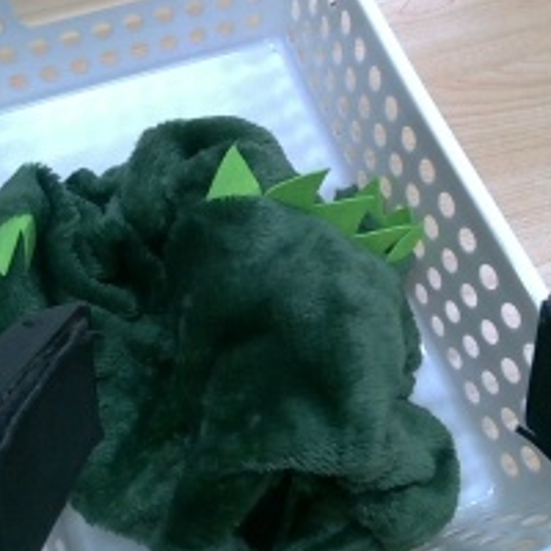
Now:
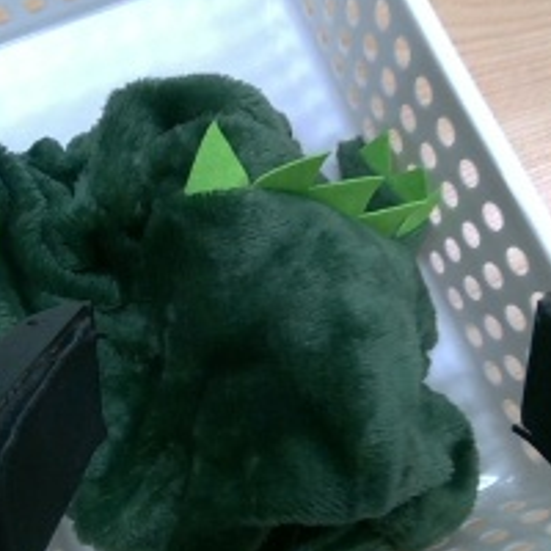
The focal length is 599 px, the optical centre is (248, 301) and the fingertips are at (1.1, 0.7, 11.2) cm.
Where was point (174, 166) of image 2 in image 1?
[198, 180]
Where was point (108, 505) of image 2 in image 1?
[116, 484]
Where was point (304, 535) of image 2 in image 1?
[297, 522]
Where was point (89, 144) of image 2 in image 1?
[121, 172]
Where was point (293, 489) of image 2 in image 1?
[290, 436]
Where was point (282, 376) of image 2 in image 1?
[284, 344]
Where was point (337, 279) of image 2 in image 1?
[333, 269]
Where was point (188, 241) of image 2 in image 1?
[207, 236]
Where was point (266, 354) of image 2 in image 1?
[271, 326]
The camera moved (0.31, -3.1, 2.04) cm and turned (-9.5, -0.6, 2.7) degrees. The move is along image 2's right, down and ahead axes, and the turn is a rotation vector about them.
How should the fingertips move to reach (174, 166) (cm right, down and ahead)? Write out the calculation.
Match in image 1: (198, 180)
Lens distortion: small
Corrected for the turn = (198, 180) rotated by (9.5, 0.6, -2.7) degrees = (194, 75)
Parallax in y = 75 - 166 = -91 px
Pixels from centre = 75 - 301 = -226 px
Depth = (focal length × move down - pixels from centre × move ahead) / parallax = (599 × (-3.1) - (-226) × 2.04) / (-91) = (-1856.9 - (-461.04)) / (-91) = -1395.86 / (-91) = 15.3 cm
Right of the camera = (x - centre x) × depth / focal length = (174 - 248) × 15.3 / 599 = -1.9 cm
Down from the camera = (y - centre y) × depth / focal length = (166 - 301) × 15.3 / 599 = -3.4 cm
From the fingertips = (right, down, depth) - fingertips = (-1.9, -3.4, 15.3) - (1.1, 0.7, 11.2) = (-3.0, -4.1, 4.1) cm
Between the fingers? no
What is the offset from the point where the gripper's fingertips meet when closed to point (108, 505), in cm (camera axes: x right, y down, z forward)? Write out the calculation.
Match in image 1: (116, 484)
Lens distortion: small
Corrected for the turn = (116, 484) rotated by (9.5, 0.6, -2.7) degrees = (133, 385)
Parallax in y = 385 - 505 = -120 px
Pixels from centre = 385 - 301 = 84 px
Depth = (focal length × move down - pixels from centre × move ahead) / parallax = (599 × (-3.1) - 84 × 2.04) / (-120) = (-1856.9 - 171.36) / (-120) = -2028.26 / (-120) = 16.9 cm
Right of the camera = (x - centre x) × depth / focal length = (108 - 248) × 16.9 / 599 = -3.9 cm
Down from the camera = (y - centre y) × depth / focal length = (505 - 301) × 16.9 / 599 = 5.8 cm
From the fingertips = (right, down, depth) - fingertips = (-3.9, 5.8, 16.9) - (1.1, 0.7, 11.2) = (-5.0, 5.1, 5.7) cm
Between the fingers? no
